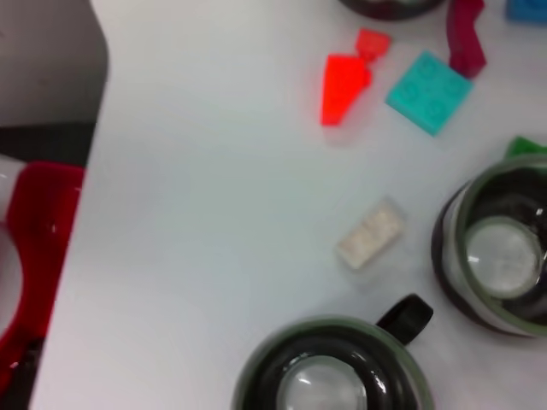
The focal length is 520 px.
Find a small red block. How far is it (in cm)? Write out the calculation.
Location: (348, 76)
Edge pixels: (345, 113), (349, 55)
Size in pixels = √((349 − 345)² + (113 − 55)²) = 58 px
True size ≈ 3.0 cm
Depth = focal length × true size / size in pixels = 520 × 3.0 / 58 = 26.9 cm
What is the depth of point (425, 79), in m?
0.270
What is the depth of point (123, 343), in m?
0.241
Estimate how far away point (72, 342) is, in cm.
24.1
